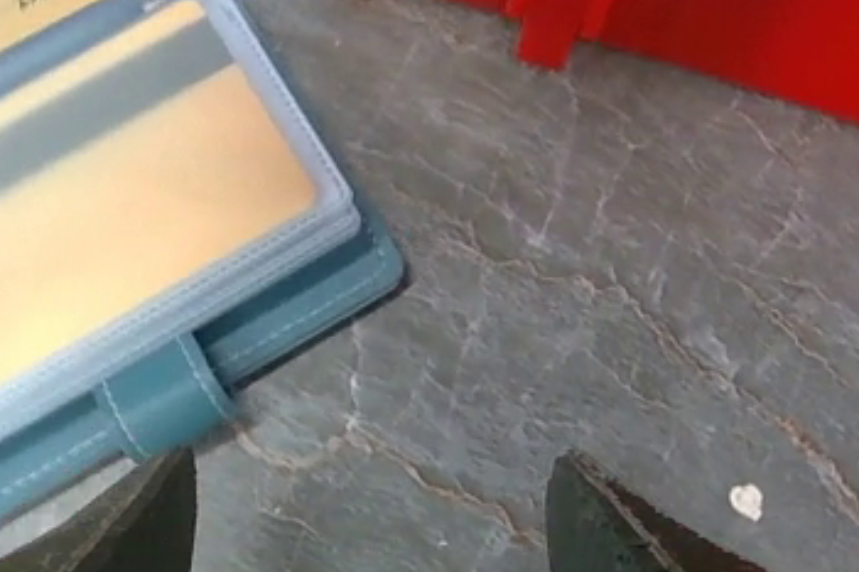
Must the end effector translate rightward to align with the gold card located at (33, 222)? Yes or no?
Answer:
no
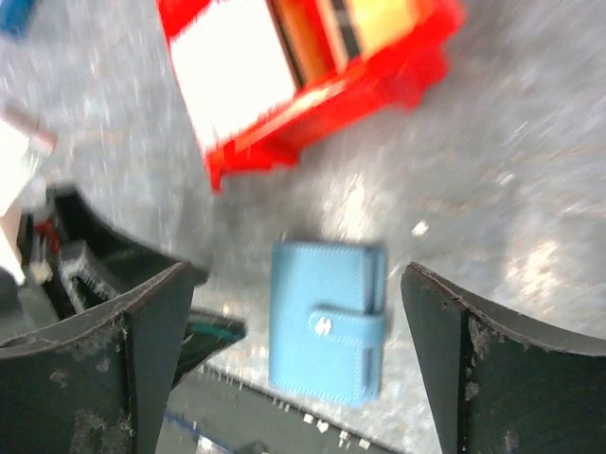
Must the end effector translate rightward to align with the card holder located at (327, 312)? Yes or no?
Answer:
yes
